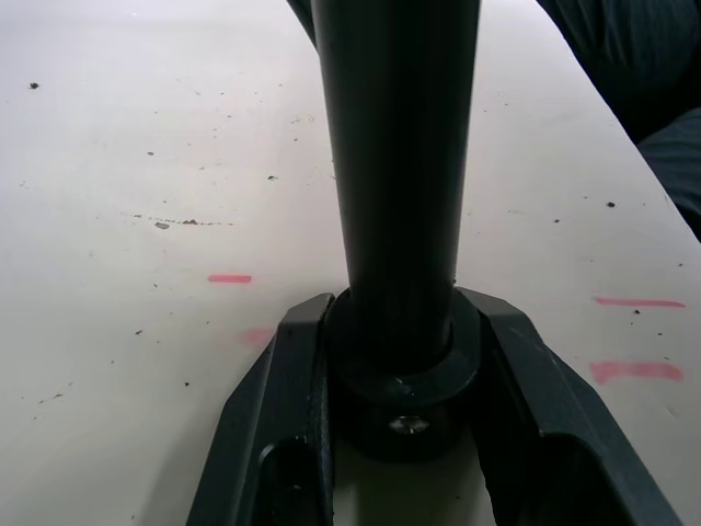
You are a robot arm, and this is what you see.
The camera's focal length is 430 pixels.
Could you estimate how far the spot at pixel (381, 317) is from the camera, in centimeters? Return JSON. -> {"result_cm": 7}
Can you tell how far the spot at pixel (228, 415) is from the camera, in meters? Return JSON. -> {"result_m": 0.06}
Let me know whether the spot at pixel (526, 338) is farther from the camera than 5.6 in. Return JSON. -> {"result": false}
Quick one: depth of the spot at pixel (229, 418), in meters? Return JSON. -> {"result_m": 0.06}
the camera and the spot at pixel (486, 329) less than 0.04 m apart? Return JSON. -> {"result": false}
